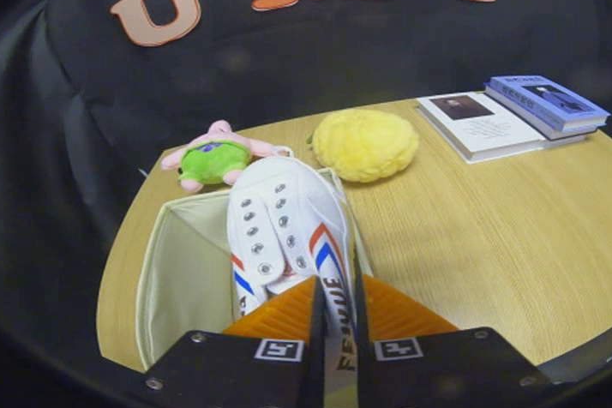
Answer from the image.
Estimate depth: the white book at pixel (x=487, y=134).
48.1 cm
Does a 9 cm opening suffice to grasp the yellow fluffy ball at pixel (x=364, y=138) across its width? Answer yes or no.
no
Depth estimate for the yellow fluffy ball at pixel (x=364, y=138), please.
39.3 cm
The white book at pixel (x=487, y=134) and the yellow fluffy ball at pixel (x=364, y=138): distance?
26.5 cm
